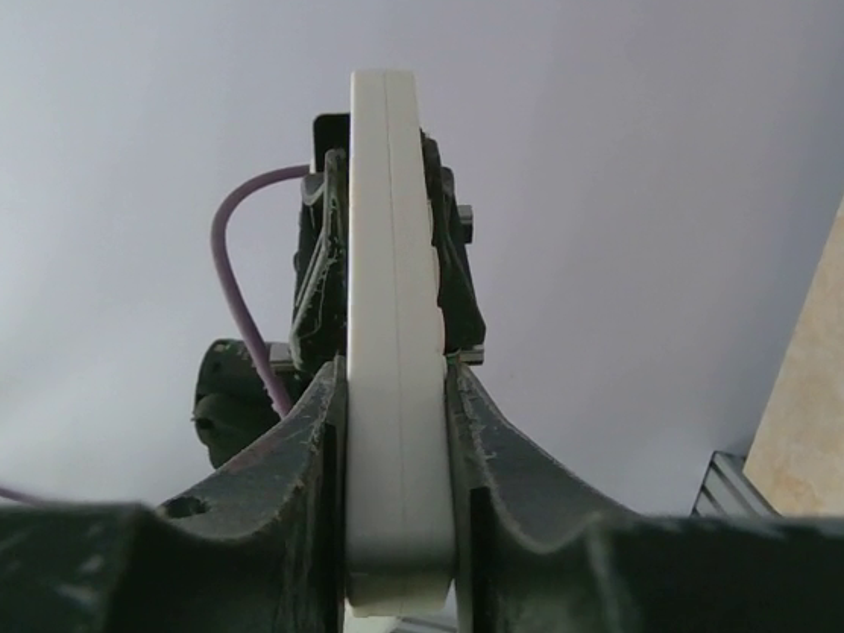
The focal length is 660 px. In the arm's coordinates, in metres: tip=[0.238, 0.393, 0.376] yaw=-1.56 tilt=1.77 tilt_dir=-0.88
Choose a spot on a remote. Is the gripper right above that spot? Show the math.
Remote: at (386, 220)
Spot straight below the gripper: right of the image
Error right in the image ≈ 0.034 m, after correcting for the viewing angle (in raw pixels, the point is left of the landing spot)
Error up in the image ≈ 0.010 m
Image right, in the arm's axes = (cos(yaw), sin(yaw)) = (cos(-1.56), sin(-1.56)) = (0.011, -1.000)
Image up, in the arm's axes = (-sin(yaw), cos(yaw)) = (1.000, 0.011)
Move = error right · image right + error up · image up = 0.034 · (0.011, -1.000) + 0.010 · (1.000, 0.011) = (0.010, -0.034) m
Target = tip + move = (0.238, 0.393) + (0.010, -0.034) = (0.248, 0.359) m
Length of the move = √(0.010² + (-0.034)²) = 0.035 m
Lined up (within 0.02 m)? 0.035 ≥ 0.02, so no
